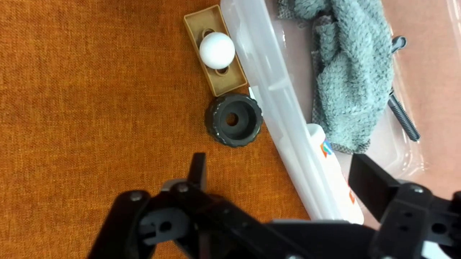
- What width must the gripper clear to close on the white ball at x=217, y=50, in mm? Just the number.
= 37
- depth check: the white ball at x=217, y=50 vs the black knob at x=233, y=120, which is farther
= black knob
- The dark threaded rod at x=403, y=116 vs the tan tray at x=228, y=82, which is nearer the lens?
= tan tray
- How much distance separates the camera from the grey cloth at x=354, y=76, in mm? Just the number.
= 294
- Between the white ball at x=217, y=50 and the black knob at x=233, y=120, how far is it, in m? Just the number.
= 0.082
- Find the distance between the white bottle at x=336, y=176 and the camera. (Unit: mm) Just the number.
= 278
